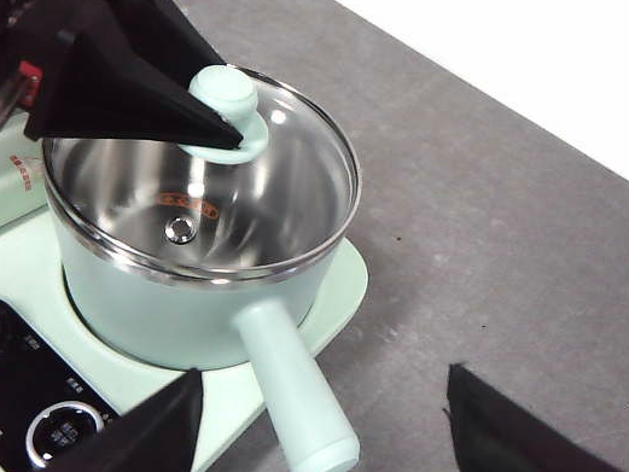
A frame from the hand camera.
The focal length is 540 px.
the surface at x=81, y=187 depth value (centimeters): 28.8
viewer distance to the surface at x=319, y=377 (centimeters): 24.6
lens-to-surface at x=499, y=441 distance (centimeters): 8.9
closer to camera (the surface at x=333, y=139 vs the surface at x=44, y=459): surface at x=44, y=459
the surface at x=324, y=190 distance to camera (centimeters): 31.2
